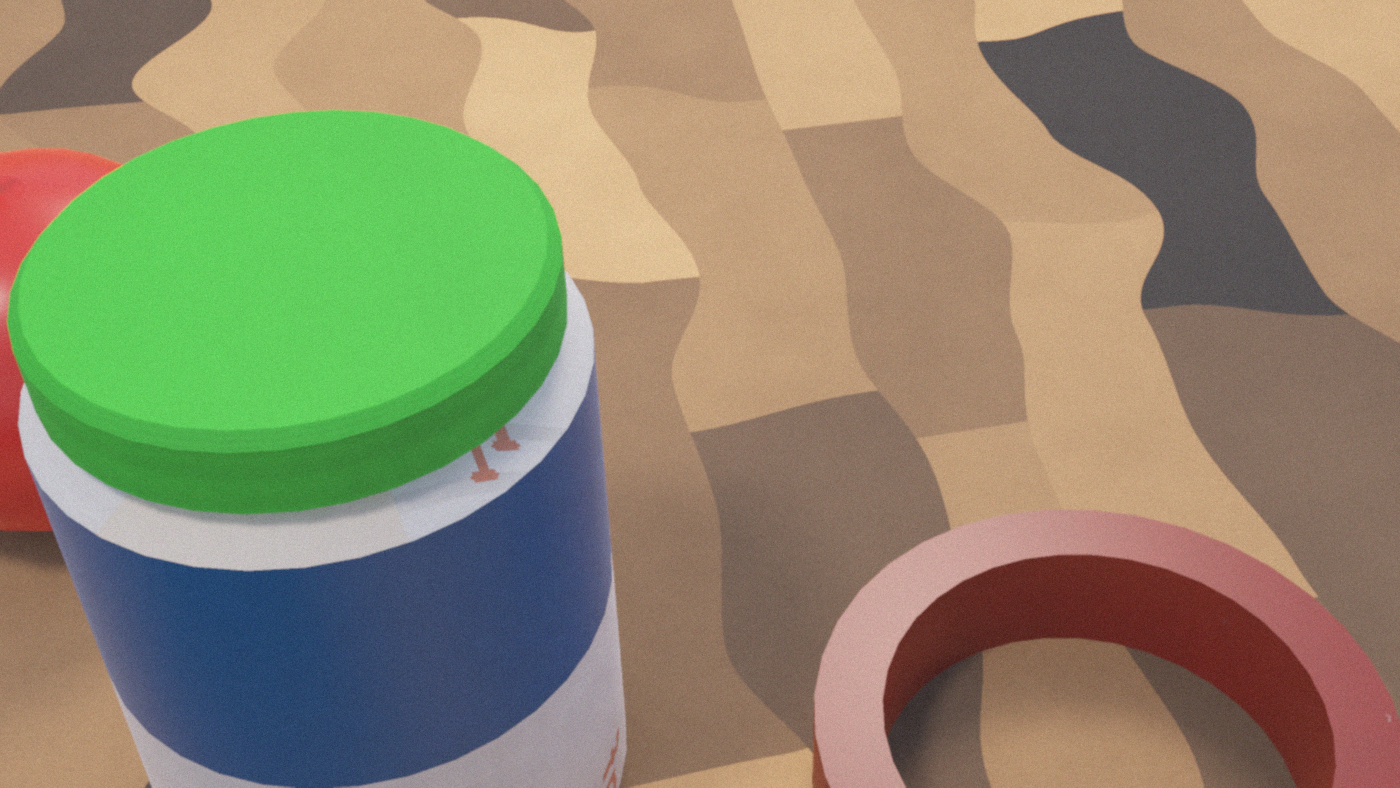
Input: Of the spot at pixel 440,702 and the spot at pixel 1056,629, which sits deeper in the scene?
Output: the spot at pixel 1056,629
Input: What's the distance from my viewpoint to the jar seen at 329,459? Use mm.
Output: 225 mm
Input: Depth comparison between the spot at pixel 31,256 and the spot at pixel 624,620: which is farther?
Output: the spot at pixel 624,620
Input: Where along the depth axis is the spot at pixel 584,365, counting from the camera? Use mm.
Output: 259 mm
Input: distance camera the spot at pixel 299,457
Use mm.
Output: 224 mm
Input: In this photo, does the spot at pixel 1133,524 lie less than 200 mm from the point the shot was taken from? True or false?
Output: false
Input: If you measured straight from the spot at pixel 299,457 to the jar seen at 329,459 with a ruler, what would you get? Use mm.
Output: 4 mm
